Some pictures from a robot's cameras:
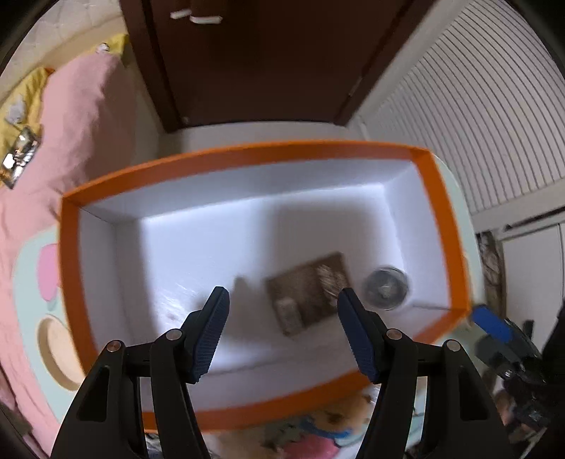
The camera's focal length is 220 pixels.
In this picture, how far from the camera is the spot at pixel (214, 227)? The spot at pixel (214, 227) appears at a camera distance of 15.4 centimeters.
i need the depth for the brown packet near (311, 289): The depth at the brown packet near (311, 289) is 16.0 centimeters.
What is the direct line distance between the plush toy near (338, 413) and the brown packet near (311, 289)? The distance of the plush toy near (338, 413) from the brown packet near (311, 289) is about 12.2 centimeters.
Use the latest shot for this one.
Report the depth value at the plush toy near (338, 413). The distance from the camera to the plush toy near (338, 413) is 14.0 centimeters.
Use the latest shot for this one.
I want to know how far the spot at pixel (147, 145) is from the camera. The z-distance from the camera to the spot at pixel (147, 145) is 60.7 centimeters.
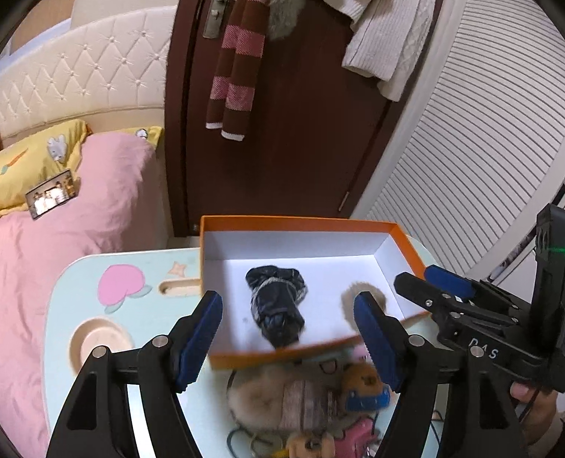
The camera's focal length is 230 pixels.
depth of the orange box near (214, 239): The camera sees the orange box near (214, 239) at a depth of 22.1 centimeters.
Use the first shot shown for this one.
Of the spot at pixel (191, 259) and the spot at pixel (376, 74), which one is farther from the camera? Comparing the spot at pixel (191, 259) and the spot at pixel (376, 74), the more distant object is the spot at pixel (376, 74).
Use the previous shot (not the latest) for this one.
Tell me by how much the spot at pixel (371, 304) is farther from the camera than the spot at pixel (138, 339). The camera's distance to the spot at pixel (371, 304) is greater than its distance to the spot at pixel (138, 339) by 4.1 centimeters.
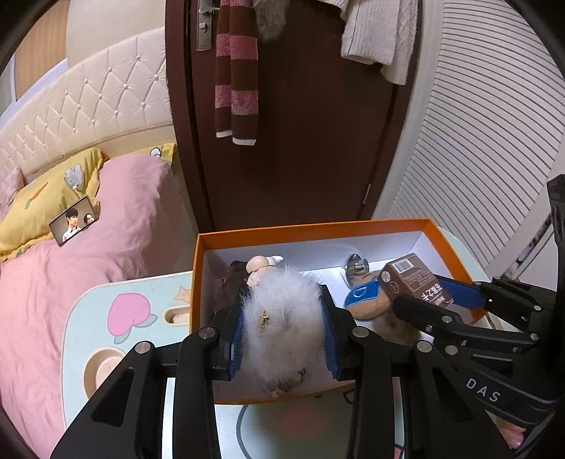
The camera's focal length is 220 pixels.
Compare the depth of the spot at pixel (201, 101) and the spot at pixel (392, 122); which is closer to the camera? Of the spot at pixel (392, 122) and the spot at pixel (201, 101), the one nearer the lens is the spot at pixel (201, 101).
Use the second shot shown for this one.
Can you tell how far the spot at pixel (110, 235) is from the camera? From the lens, the spot at pixel (110, 235) is about 36.2 centimeters away.
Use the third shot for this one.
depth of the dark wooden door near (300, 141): Looking through the camera, the dark wooden door near (300, 141) is about 68.7 centimeters away.
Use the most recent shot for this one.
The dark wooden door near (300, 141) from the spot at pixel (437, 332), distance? The distance of the dark wooden door near (300, 141) from the spot at pixel (437, 332) is about 70.6 centimeters.
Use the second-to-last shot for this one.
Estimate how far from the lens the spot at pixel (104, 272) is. The depth at the spot at pixel (104, 272) is 19.6 centimeters.
